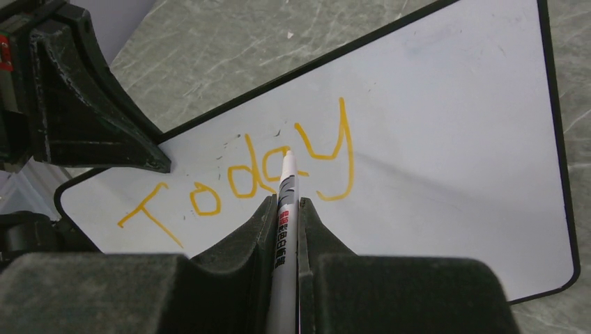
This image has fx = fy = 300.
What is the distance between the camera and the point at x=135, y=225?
~284 mm
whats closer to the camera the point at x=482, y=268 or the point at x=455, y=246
the point at x=482, y=268
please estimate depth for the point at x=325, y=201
~267 mm
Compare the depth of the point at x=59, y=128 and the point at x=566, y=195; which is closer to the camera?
the point at x=59, y=128
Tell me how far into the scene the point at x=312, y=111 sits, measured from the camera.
~230 mm
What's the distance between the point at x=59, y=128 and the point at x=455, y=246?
~333 mm
